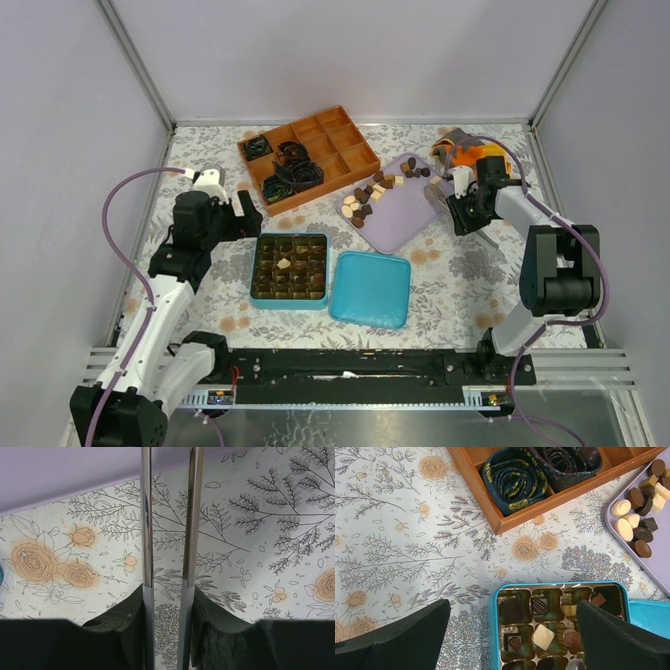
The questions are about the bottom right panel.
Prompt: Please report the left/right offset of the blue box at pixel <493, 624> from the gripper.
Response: left 24mm

